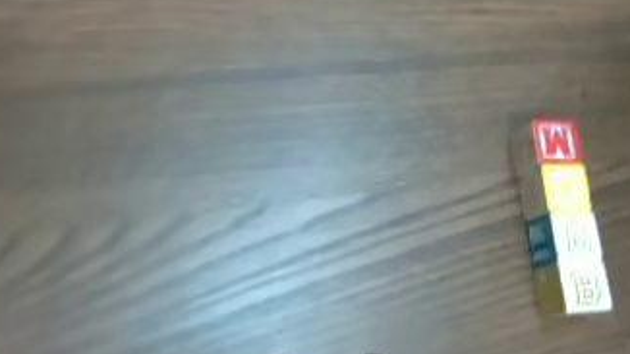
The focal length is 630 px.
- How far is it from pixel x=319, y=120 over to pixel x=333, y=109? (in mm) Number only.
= 12
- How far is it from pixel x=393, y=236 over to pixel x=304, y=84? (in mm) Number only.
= 114
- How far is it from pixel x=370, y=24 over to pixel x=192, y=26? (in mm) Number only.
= 121
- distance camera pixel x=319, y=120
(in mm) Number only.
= 404
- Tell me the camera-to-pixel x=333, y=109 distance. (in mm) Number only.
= 408
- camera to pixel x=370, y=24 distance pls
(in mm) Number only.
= 432
